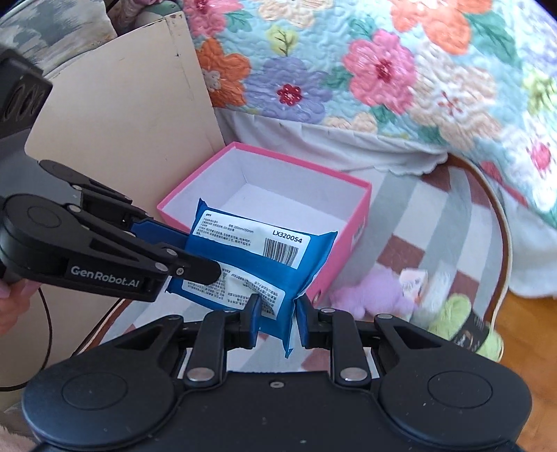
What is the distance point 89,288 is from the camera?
0.273 ft

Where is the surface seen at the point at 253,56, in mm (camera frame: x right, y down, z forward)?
(-39, -329, 377)

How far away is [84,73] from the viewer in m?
0.218

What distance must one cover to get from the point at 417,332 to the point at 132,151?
0.420 metres

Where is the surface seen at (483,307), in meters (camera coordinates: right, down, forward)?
(0.344, 0.110, 0.317)

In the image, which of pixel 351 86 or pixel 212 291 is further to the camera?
pixel 351 86

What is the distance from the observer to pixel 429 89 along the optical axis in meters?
0.278

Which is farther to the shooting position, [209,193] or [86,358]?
[209,193]

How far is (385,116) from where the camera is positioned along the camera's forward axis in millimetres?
401

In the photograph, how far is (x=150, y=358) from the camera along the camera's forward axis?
60 mm

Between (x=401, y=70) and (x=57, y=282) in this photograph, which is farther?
(x=401, y=70)

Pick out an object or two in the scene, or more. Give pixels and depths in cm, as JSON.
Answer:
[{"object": "striped rug", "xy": [434, 216], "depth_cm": 42.0}]

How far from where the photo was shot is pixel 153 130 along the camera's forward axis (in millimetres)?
355

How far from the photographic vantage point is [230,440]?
0.038m

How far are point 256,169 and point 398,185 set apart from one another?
28.4 centimetres

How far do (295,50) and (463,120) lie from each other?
299mm

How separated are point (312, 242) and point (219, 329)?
0.073m

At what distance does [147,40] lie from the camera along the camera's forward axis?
26.2 cm
